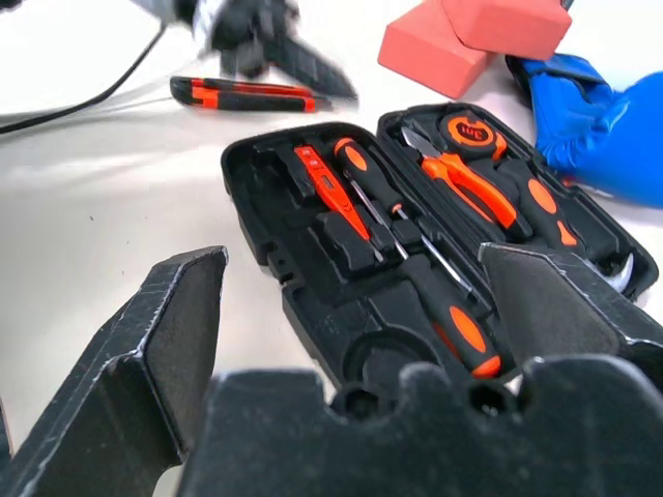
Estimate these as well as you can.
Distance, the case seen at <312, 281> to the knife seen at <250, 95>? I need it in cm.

The estimated distance from the knife seen at <250, 95> to the case seen at <312, 281> is 20.7 cm.

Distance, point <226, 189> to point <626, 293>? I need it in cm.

The estimated distance from point <626, 293> to point <226, 189> is 29.1 cm.

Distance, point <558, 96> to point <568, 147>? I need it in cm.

The estimated distance from point <568, 147> to point <558, 96> is 8.9 cm.

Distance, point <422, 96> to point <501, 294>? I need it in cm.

The estimated distance from point <501, 294> to point <422, 96> is 40.2 cm.

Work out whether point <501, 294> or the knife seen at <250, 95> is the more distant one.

Out of point <501, 294> and the knife seen at <250, 95>, the one further from the camera is the knife seen at <250, 95>.

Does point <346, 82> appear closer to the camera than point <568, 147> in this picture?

Yes

